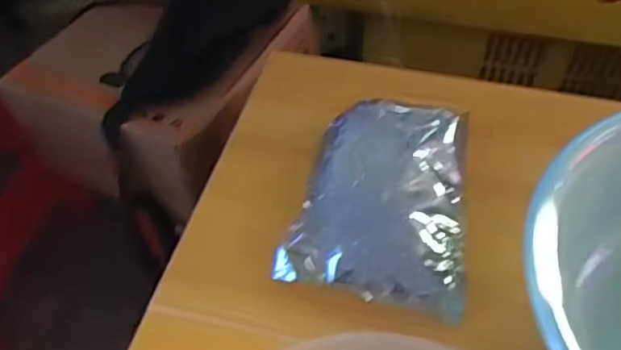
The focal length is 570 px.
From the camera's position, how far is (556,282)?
0.316 metres

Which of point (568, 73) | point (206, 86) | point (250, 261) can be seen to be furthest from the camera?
point (568, 73)

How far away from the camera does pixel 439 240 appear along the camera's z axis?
1.409 feet

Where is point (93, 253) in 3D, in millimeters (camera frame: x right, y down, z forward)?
(-355, 128, 938)

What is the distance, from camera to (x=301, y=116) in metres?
0.538

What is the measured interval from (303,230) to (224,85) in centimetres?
28.2

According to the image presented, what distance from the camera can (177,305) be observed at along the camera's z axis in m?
0.439

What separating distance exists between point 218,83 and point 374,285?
1.116 feet

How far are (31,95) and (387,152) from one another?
1.613ft

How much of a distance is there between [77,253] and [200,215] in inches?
21.73

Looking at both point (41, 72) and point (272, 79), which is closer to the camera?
point (272, 79)

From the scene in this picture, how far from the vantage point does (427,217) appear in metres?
0.437

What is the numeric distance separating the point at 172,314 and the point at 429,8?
93.1 cm

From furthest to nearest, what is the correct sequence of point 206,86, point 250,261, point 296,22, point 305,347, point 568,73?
point 568,73 > point 296,22 > point 206,86 > point 250,261 > point 305,347

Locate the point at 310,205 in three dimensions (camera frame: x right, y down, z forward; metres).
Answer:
(0.000, 0.023, 0.439)

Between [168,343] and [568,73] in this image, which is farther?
[568,73]

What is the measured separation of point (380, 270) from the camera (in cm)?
41.7

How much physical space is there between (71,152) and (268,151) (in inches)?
17.61

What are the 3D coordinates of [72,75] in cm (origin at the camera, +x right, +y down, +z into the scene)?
(-31.4, -13.2, 75.9)

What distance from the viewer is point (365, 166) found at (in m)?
0.454

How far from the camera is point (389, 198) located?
44.6 centimetres

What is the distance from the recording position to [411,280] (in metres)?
0.415

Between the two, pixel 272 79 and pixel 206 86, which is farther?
pixel 206 86
